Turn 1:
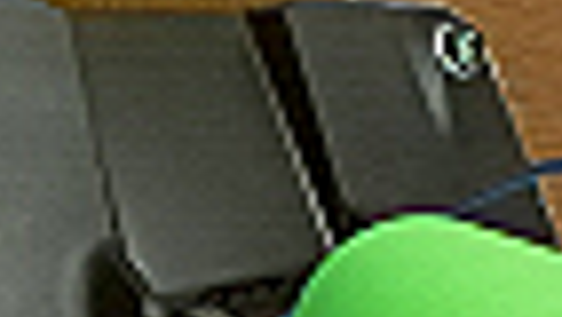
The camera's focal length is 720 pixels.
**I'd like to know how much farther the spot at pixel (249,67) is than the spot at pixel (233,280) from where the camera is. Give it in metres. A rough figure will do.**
Around 0.10 m, I think.

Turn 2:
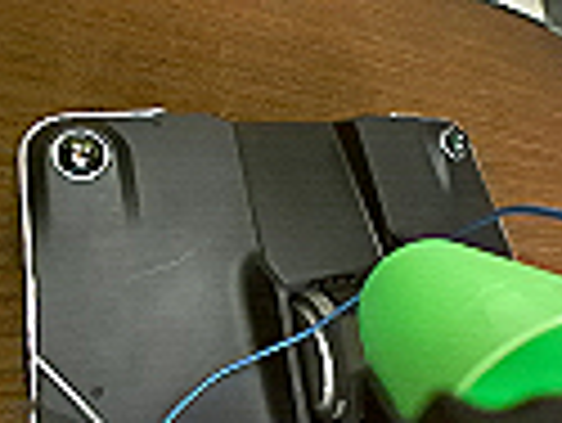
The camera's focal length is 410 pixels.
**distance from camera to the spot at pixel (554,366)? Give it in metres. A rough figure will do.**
The spot at pixel (554,366) sits about 0.17 m away.

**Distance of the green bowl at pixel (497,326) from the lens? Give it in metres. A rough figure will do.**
Its depth is about 0.12 m.

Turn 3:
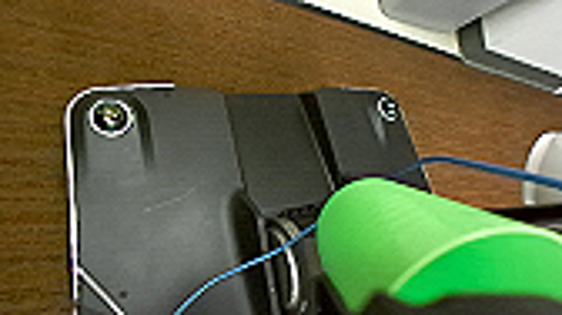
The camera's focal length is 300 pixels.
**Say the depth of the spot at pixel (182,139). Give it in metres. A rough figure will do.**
The spot at pixel (182,139) sits about 0.45 m away.

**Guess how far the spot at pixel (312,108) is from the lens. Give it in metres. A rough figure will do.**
It's roughly 0.61 m from the lens.

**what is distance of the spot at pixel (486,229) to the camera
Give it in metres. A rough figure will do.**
The depth is 0.12 m.

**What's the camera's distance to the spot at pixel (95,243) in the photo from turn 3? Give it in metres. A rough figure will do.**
Approximately 0.37 m.

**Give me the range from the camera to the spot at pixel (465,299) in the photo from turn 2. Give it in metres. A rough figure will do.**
Approximately 0.14 m.

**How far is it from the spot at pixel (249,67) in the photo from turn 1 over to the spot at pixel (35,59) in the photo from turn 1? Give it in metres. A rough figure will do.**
My estimate is 0.20 m.

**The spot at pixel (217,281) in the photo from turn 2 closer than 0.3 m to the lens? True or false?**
false

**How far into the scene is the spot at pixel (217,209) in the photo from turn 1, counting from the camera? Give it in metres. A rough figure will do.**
Somewhere near 0.54 m.

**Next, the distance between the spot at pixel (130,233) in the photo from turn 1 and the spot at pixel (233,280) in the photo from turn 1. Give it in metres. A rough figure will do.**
I get 0.08 m.

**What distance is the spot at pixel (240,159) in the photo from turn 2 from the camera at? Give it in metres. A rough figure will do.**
0.49 m, roughly.

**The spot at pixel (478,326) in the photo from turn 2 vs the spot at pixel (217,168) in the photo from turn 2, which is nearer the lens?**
The spot at pixel (478,326) in the photo from turn 2 is the nearer one.

